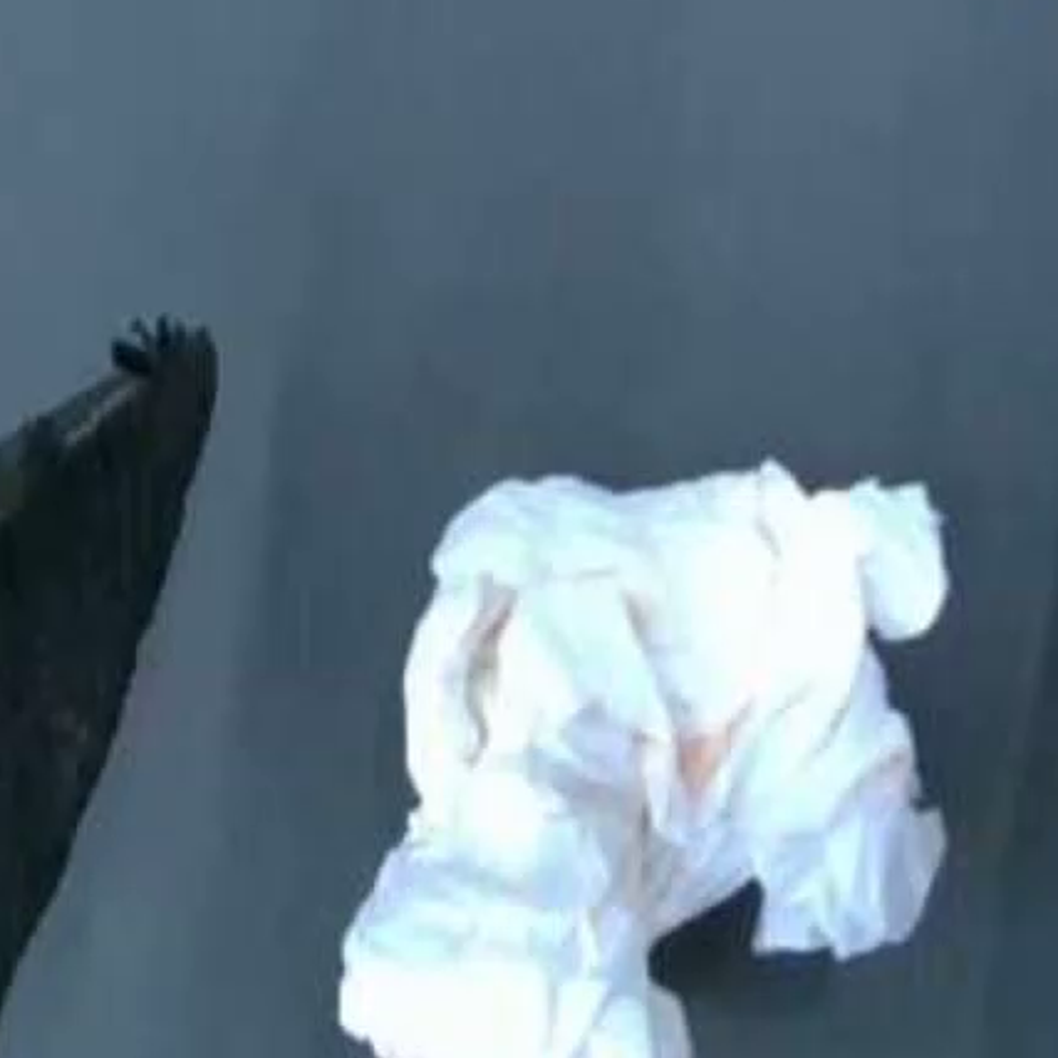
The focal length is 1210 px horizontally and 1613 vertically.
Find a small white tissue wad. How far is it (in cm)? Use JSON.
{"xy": [660, 766], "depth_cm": 9.8}
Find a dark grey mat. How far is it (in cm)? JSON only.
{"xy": [660, 125], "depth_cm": 14.4}
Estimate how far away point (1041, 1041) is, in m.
0.114
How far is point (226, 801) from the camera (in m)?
0.118
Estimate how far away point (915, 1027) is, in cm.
11.4
